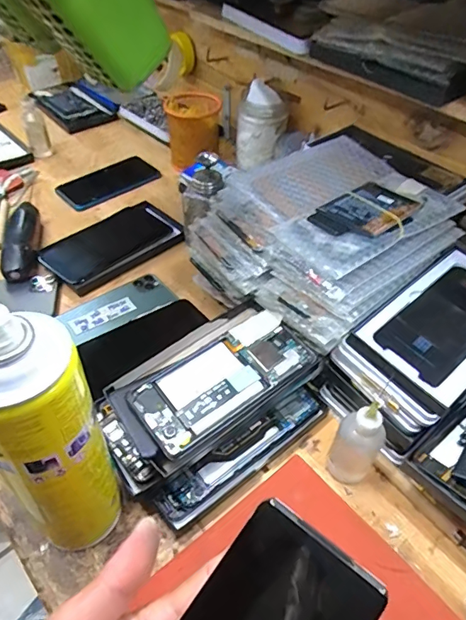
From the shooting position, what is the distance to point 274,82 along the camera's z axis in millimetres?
636

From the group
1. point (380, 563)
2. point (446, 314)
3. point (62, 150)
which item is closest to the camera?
point (380, 563)

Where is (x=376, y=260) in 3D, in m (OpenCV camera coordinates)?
(0.124, -0.043, 0.395)

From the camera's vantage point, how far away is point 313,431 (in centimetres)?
43.0

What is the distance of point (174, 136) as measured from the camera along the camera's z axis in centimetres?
68.1

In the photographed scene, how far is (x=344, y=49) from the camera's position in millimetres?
482

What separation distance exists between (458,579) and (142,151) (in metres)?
0.709

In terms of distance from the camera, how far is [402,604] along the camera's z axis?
327mm

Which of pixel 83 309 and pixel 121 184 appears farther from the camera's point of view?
pixel 121 184

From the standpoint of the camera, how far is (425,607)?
1.073ft

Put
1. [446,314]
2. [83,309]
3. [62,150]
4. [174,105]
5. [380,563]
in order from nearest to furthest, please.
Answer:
[380,563]
[446,314]
[83,309]
[174,105]
[62,150]

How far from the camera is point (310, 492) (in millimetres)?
385

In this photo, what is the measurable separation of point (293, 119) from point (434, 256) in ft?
1.083

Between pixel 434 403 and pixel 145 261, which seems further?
pixel 145 261

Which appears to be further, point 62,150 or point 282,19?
point 62,150

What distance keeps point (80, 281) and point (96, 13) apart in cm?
31.3

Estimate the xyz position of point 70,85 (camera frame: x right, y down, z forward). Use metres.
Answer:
(-0.331, -0.458, 0.925)

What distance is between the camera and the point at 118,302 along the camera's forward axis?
0.525 m

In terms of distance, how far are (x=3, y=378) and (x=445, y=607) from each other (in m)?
0.338

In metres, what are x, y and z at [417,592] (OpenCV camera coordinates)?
(0.136, 0.207, 0.334)

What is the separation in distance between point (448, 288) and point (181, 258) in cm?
31.7

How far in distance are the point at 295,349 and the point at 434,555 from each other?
195 mm

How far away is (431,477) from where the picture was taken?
0.344 meters
